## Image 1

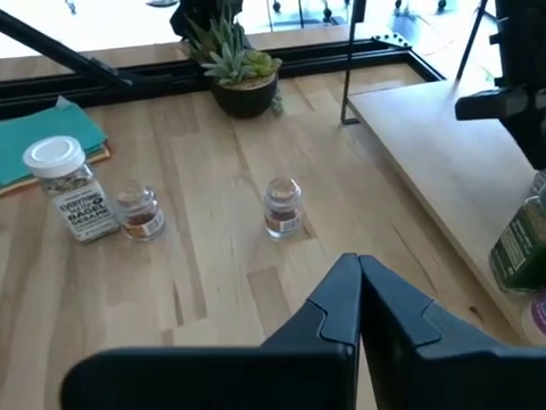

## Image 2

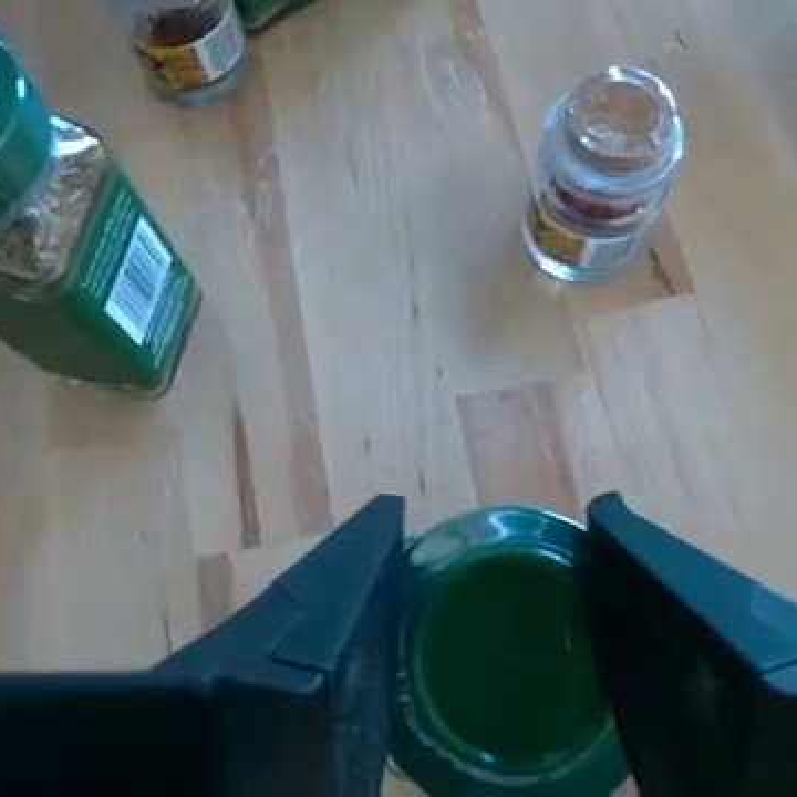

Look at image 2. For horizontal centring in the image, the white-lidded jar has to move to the left.
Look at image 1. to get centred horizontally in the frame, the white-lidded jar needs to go right.
